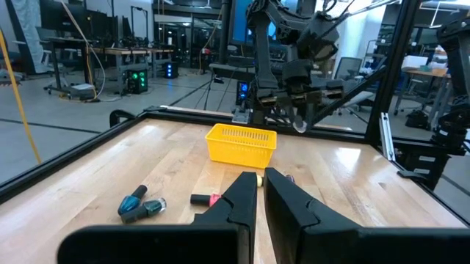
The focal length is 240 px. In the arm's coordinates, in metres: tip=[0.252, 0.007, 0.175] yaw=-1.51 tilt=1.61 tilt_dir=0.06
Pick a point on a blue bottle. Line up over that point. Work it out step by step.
Blue bottle: at (131, 202)
Where the gripper would land: below the image
Gap right in the image ≈ -0.154 m
Gap up in the image ≈ 0.202 m
Image right, in the arm's axes = (cos(yaw), sin(yaw)) = (cos(-1.51), sin(-1.51)) = (0.061, -0.998)
Image up, in the arm's axes = (-sin(yaw), cos(yaw)) = (0.998, 0.061)
Move = gap right × image right + gap up × image up = -0.154 × (0.061, -0.998) + 0.202 × (0.998, 0.061) = (0.192, 0.166) m
New position = tip + move = (0.252, 0.007) + (0.192, 0.166) = (0.444, 0.173) m
Distance to move = √(0.192² + 0.166²) = 0.254 m
Lined up already (within 0.02 m)? 0.254 ≥ 0.02, so no
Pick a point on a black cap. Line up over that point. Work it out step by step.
Black cap: at (200, 199)
Where the gripper would land: below the image
Gap right in the image ≈ -0.056 m
Gap up in the image ≈ 0.230 m
Image right, in the arm's axes = (cos(yaw), sin(yaw)) = (cos(-1.51), sin(-1.51)) = (0.061, -0.998)
Image up, in the arm's axes = (-sin(yaw), cos(yaw)) = (0.998, 0.061)
Move = gap right × image right + gap up × image up = -0.056 × (0.061, -0.998) + 0.230 × (0.998, 0.061) = (0.226, 0.070) m
New position = tip + move = (0.252, 0.007) + (0.226, 0.070) = (0.478, 0.077) m
Distance to move = √(0.226² + 0.070²) = 0.237 m
Lined up already (within 0.02 m)? 0.237 ≥ 0.02, so no
